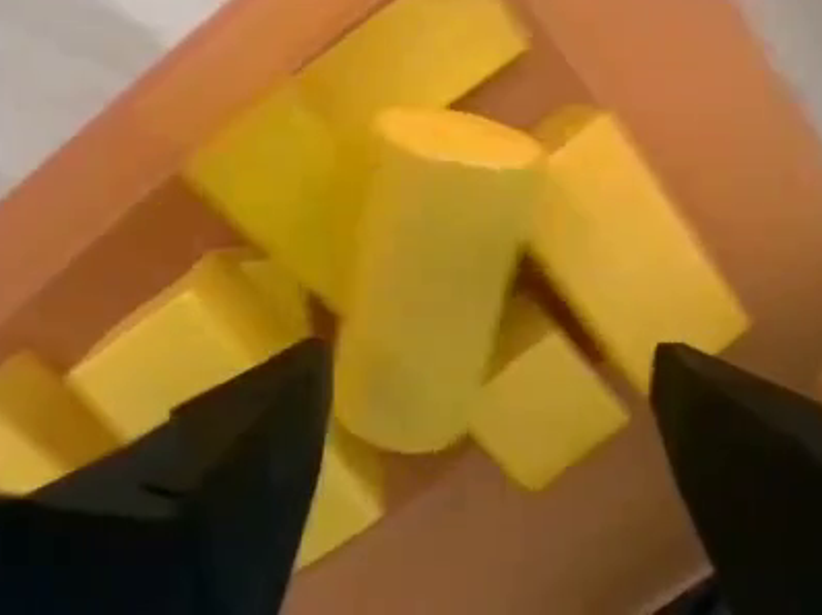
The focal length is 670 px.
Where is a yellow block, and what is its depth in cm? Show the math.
Location: (628, 267)
Edge pixels: (556, 288), (673, 207)
Span in pixels = sqrt((673 - 556)**2 + (288 - 207)**2) = 142 px
Physical span ~ 2.9 cm
Distance = focal length * physical span / span in pixels = 670 * 2.9 / 142 = 13.7 cm
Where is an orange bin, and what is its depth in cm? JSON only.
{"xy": [100, 230], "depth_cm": 16.6}
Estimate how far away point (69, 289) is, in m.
0.169
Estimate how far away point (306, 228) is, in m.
0.133
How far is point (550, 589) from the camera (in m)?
0.193
